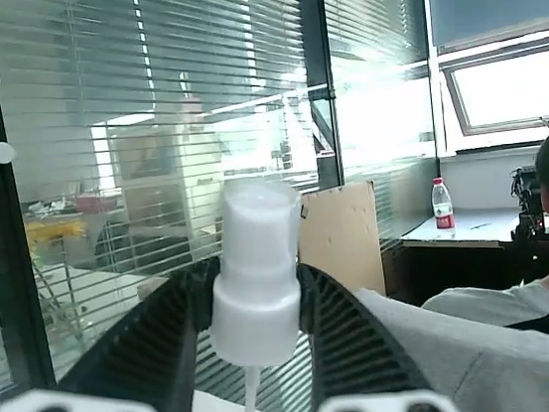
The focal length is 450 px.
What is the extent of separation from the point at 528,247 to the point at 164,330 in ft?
5.514

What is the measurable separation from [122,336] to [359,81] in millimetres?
1745

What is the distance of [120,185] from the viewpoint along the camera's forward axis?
884mm

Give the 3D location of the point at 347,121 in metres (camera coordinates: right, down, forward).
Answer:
(0.269, -0.309, 1.641)

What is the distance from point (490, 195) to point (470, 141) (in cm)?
30.4

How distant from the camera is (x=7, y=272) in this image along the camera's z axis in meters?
0.707

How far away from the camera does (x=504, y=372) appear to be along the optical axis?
0.441 metres

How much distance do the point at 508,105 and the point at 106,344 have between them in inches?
100.85

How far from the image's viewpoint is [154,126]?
96.0cm

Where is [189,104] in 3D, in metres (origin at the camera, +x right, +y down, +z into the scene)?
(-0.199, -0.236, 1.044)

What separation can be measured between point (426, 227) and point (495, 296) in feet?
4.980

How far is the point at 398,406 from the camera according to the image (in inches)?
3.01

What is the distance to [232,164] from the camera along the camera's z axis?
3.752 feet

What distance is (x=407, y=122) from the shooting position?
2064 mm

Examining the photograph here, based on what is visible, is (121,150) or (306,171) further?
(306,171)

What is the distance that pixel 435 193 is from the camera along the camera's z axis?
2.111 metres

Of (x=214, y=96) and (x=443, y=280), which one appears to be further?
(x=443, y=280)

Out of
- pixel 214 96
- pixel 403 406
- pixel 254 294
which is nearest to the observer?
pixel 403 406

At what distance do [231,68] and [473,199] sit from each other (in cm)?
172.3

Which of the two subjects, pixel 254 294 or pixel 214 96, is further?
pixel 214 96

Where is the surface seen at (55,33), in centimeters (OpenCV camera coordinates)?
(-38.9, -30.6, 79.6)

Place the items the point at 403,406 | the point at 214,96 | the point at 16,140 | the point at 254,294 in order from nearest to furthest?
the point at 403,406 → the point at 254,294 → the point at 16,140 → the point at 214,96

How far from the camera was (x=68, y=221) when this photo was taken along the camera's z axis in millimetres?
800
